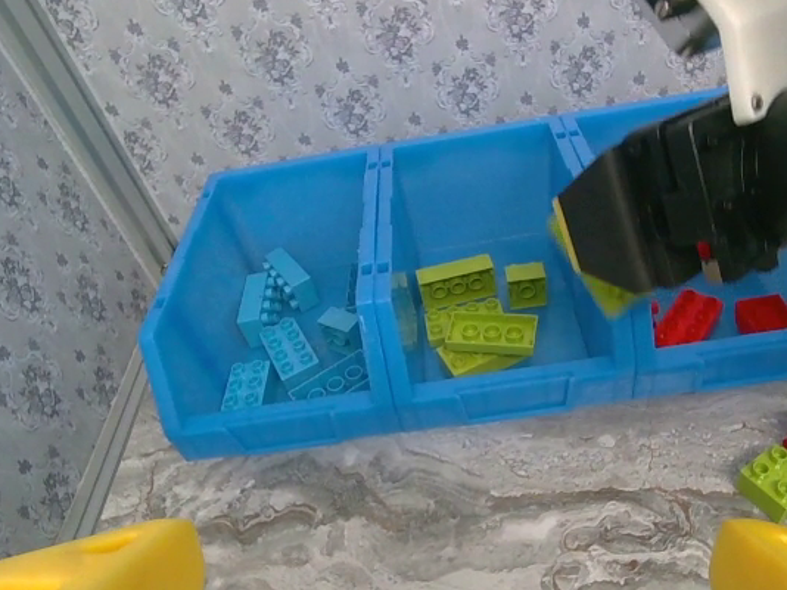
Right or left: which direction should I push the green lego at <778, 481> to close its gap with the photo's centre line?
left

Could a small leftward step, from the camera's view, help line the gripper up with the green lego at <778, 481>?
no

After the wrist spins the camera 360 degrees about its viewing axis, where does the tray at <513, 385> appear, right or left?
right

